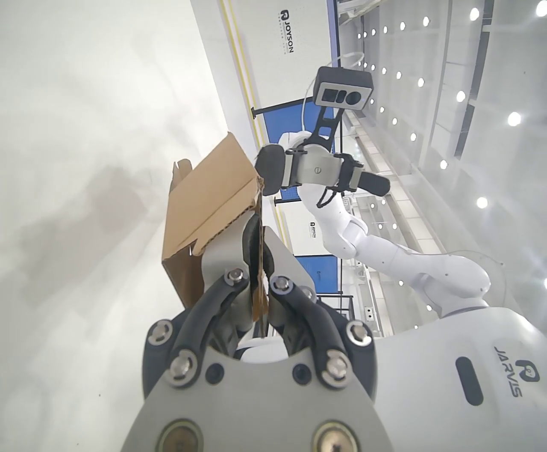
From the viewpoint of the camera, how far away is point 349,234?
0.529 meters

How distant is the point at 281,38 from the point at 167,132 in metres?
2.736

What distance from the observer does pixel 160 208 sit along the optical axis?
30.2 cm

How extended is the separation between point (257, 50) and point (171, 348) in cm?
309.3

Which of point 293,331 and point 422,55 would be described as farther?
point 422,55

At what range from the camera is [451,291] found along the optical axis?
44.3 cm

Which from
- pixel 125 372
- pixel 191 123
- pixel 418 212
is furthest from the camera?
pixel 418 212

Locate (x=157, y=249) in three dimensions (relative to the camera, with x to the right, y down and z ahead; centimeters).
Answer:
(-15.0, 2.8, 29.3)

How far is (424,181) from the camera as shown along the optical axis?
4.968m

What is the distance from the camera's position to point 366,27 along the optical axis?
5.359m

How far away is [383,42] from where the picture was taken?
5363 mm

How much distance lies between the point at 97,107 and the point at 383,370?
1.945ft

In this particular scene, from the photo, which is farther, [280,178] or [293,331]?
[280,178]

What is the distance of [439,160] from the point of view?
14.655 feet

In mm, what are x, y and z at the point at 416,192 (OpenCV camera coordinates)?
(4012, -968, 5151)

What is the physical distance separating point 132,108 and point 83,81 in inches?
2.54

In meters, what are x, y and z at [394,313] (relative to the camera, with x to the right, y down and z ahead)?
(3.146, 1.969, 4.708)

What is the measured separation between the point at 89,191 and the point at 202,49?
43.3 centimetres

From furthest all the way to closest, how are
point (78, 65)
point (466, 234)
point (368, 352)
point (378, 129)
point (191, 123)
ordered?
1. point (378, 129)
2. point (466, 234)
3. point (191, 123)
4. point (78, 65)
5. point (368, 352)

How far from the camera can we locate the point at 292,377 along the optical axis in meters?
0.058

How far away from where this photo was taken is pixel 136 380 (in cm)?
24.1

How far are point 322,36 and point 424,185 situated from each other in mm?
4578

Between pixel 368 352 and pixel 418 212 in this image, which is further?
pixel 418 212
